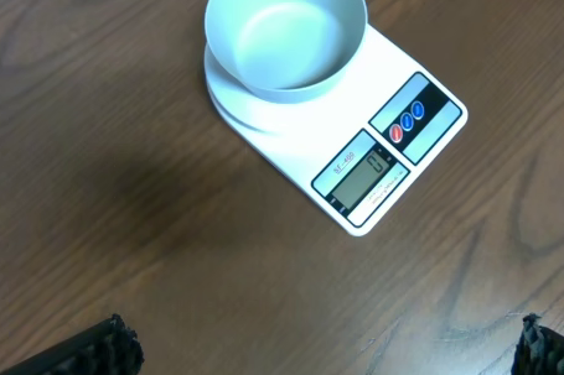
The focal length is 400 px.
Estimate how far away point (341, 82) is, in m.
0.34
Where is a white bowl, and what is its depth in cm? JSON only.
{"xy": [285, 27], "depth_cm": 34.4}
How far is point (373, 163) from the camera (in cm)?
34.0
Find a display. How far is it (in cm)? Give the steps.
Pixel: (371, 168)
Edges: (340, 202), (381, 159)
Size in the image = sqrt((381 - 340)^2 + (202 - 159)^2) = 59 px
True size: about 5.1 cm
Depth = focal length * true size / size in the image = 400 * 5.1 / 59 = 34.6 cm
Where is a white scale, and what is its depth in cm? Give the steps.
Pixel: (352, 142)
Edges: (269, 160), (382, 35)
Size in the image = sqrt((382 - 269)^2 + (160 - 35)^2) = 169 px
True size: about 15.2 cm
Depth = focal length * true size / size in the image = 400 * 15.2 / 169 = 36.0 cm
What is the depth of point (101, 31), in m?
0.39
